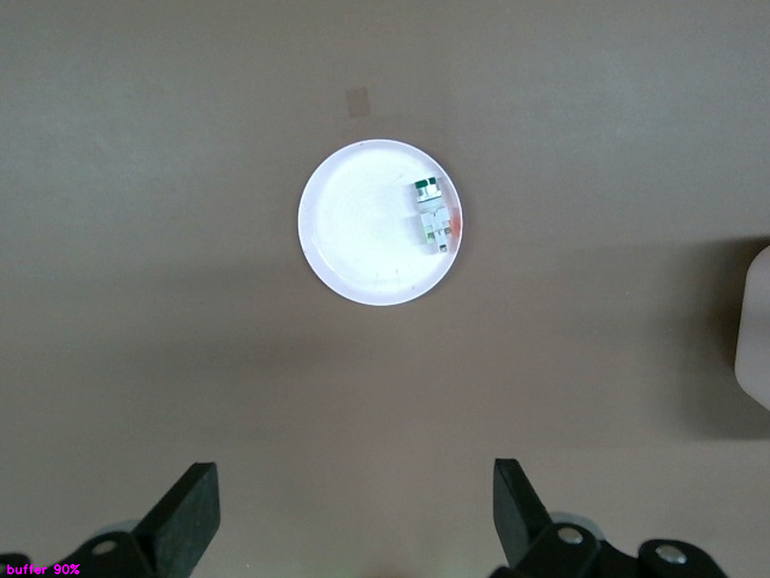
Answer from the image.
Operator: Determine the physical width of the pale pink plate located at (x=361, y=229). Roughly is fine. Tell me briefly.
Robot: 187 mm, roughly.
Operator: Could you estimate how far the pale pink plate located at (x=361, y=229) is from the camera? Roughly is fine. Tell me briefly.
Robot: Estimated at 538 mm.
